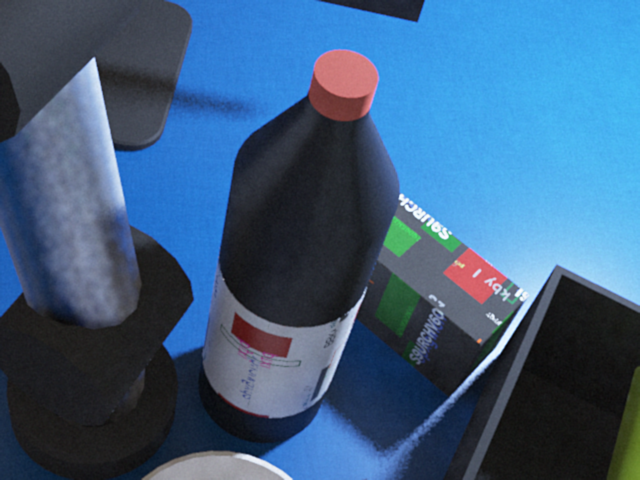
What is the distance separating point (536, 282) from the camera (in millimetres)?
821

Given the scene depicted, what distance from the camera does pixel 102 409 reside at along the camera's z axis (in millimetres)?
574

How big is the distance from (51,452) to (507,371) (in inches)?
11.19

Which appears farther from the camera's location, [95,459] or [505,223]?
[505,223]

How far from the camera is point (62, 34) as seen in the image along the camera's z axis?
1.348 feet

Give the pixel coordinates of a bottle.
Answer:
(296,254)

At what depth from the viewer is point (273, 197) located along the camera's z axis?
51.0cm

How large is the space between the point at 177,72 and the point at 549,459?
16.88 inches

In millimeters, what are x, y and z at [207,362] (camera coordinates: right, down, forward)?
(-72, 79, 669)

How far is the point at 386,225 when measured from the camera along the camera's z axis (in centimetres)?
53.1

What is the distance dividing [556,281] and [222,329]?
219 mm

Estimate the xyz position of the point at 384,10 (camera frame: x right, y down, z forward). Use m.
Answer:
(0.048, -0.172, 0.783)

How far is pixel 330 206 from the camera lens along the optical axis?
506mm

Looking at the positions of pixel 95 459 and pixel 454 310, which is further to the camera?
pixel 454 310

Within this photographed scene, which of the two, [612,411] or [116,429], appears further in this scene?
[612,411]

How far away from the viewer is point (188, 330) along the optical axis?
0.743 m

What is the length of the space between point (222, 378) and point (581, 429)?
0.270 m

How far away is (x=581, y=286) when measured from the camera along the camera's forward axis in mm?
677
